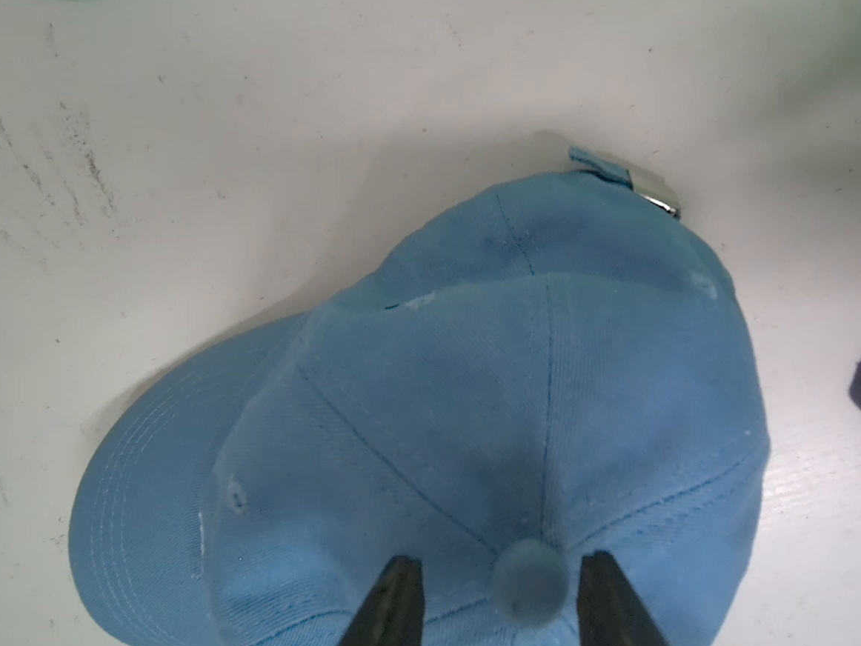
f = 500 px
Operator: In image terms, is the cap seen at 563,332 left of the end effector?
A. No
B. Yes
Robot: A
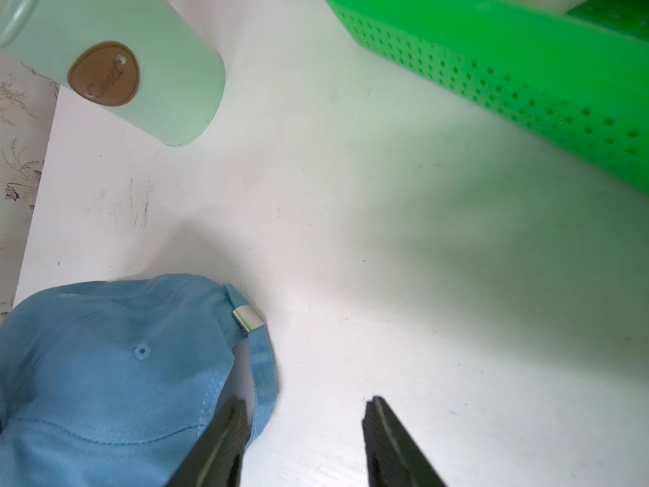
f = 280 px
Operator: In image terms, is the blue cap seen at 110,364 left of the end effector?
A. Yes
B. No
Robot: A
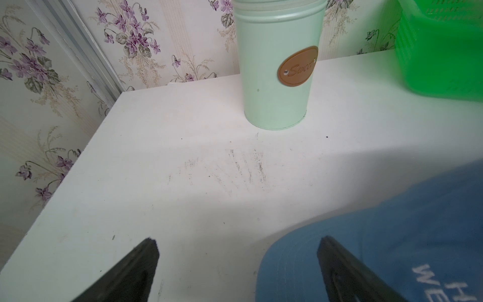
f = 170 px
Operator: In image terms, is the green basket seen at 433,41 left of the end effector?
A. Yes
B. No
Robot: B
